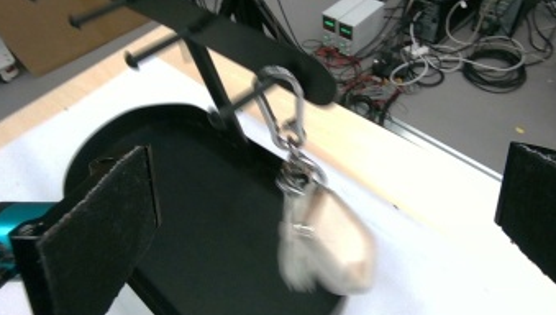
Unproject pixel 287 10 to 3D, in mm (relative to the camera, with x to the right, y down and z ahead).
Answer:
(51, -742, 1768)

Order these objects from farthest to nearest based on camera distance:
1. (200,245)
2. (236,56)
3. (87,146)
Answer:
(87,146) > (200,245) > (236,56)

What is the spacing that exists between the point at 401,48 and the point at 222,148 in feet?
4.09

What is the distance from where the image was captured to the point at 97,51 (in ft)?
5.65

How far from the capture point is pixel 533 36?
1.37 m

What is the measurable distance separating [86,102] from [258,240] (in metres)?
0.31

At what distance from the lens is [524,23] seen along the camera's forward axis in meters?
1.42

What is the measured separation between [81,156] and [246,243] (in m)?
0.20

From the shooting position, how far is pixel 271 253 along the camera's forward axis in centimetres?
29.5

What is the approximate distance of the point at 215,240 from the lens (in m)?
0.31

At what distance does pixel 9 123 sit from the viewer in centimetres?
48.0

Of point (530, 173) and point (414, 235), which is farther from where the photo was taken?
point (414, 235)

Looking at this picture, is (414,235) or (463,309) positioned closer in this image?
(463,309)

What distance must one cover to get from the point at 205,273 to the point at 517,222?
25.1cm

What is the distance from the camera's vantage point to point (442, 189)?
1.085 ft

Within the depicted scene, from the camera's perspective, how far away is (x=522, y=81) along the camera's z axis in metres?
1.23

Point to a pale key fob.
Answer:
(327, 245)

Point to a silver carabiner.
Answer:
(281, 115)

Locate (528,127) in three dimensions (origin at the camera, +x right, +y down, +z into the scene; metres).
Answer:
(0.810, -0.098, 1.116)
